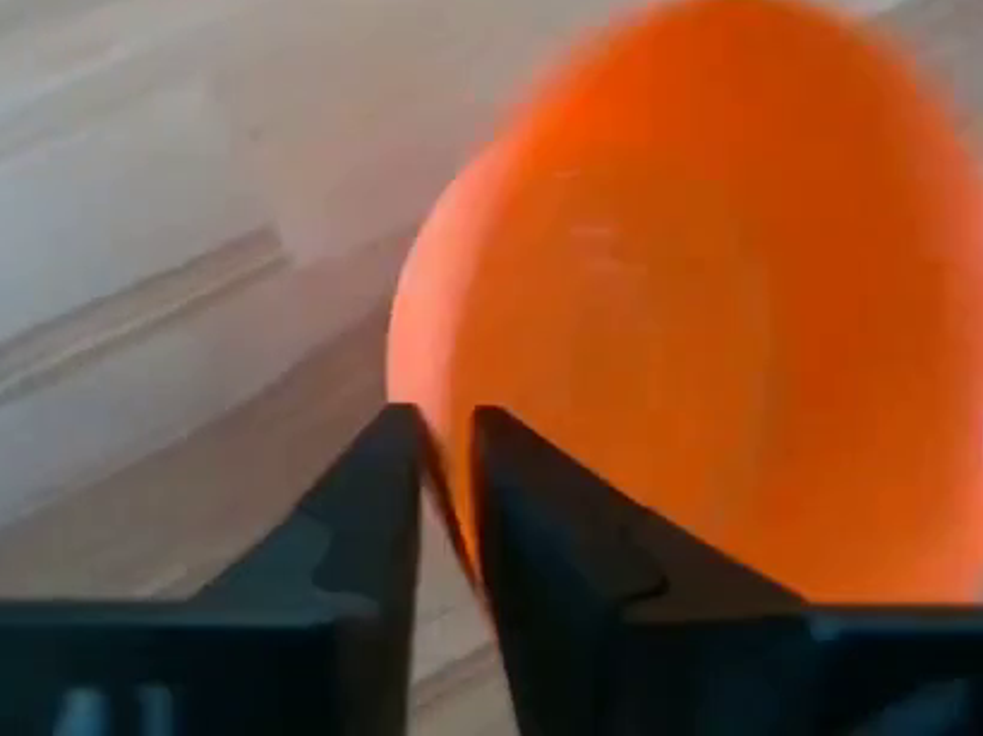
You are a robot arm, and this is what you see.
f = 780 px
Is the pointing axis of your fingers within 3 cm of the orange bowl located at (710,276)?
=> no
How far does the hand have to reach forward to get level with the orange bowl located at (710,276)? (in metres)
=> It's 0.058 m.
